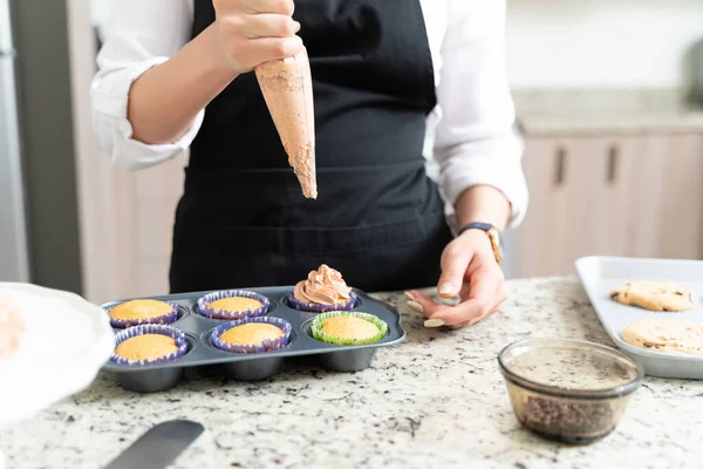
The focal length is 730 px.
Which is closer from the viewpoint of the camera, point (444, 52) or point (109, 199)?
point (444, 52)

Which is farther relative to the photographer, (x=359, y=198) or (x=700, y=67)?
(x=700, y=67)

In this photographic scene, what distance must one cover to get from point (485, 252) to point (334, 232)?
24cm

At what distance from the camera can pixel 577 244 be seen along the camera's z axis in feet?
9.07

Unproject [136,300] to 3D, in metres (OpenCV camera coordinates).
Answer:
(-0.26, 0.08, 0.89)

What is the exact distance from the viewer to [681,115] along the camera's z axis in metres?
2.97

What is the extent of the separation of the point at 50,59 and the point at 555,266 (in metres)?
1.95

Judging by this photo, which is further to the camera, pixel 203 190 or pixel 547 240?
pixel 547 240

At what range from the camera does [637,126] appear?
264 centimetres

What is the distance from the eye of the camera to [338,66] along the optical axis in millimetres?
1132

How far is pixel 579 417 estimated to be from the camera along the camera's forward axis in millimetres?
644

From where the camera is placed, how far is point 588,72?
3.14 m

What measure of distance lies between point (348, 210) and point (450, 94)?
295 mm

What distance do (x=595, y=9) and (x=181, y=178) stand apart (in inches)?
73.2

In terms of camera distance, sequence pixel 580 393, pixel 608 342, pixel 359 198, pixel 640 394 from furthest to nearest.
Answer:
1. pixel 359 198
2. pixel 608 342
3. pixel 640 394
4. pixel 580 393

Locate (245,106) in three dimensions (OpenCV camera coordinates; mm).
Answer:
(-164, -198, 1132)

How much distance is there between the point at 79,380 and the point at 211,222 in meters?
0.66

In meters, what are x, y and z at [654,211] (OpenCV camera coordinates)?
(1.14, -0.09, 2.77)

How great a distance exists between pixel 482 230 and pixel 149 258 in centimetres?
178

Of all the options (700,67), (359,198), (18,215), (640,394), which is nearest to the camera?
(640,394)

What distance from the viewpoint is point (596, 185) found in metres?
2.70

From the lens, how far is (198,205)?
3.90ft

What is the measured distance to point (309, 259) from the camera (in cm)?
115
